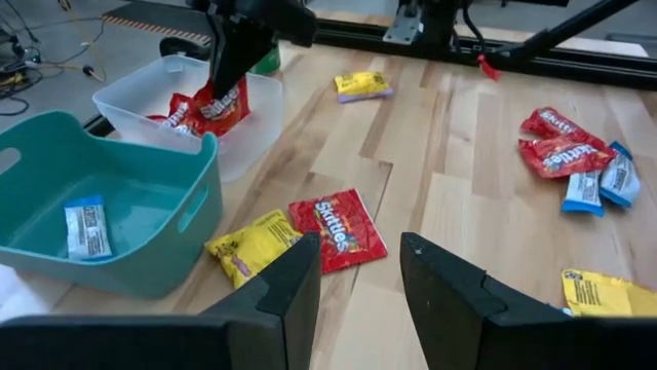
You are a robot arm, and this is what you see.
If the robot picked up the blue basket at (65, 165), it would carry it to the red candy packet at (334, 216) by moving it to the right in the frame.
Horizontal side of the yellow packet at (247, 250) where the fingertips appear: right
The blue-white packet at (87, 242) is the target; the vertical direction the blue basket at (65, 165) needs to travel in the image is down.
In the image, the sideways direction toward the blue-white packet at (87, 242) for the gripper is left.
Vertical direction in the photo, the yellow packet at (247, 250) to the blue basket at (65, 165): up.
